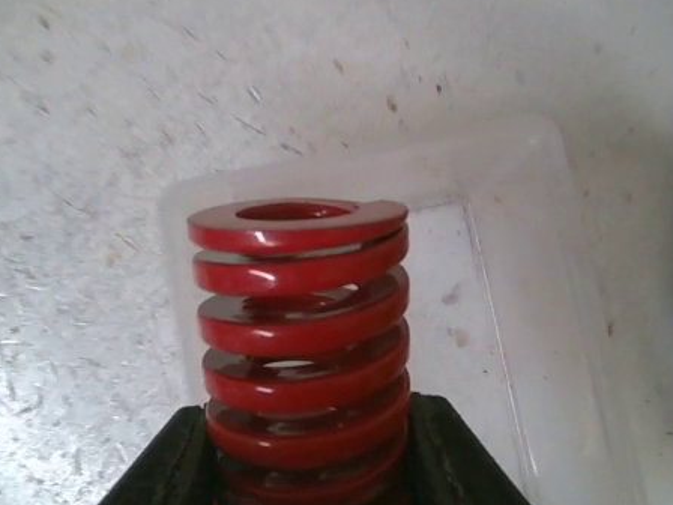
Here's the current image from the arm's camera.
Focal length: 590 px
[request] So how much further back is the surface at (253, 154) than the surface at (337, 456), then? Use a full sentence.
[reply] The depth of the surface at (253, 154) exceeds that of the surface at (337, 456) by 0.143m.
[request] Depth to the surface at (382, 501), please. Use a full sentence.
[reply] The range from the camera to the surface at (382, 501) is 0.086m.
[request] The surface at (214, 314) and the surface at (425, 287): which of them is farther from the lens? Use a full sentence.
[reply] When the surface at (214, 314) and the surface at (425, 287) are compared by camera distance, the farther is the surface at (425, 287).
